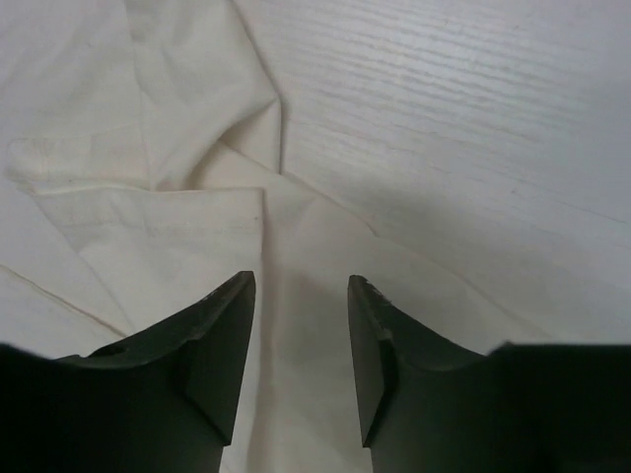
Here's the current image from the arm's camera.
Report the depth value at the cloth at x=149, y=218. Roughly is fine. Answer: 218 millimetres.
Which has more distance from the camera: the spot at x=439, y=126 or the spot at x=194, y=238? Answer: The spot at x=194, y=238.
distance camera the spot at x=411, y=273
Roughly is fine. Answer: 183 millimetres.
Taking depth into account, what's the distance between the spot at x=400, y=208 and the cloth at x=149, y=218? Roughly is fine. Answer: 139 millimetres.
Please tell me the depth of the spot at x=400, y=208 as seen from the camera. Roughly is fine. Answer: 178 millimetres.
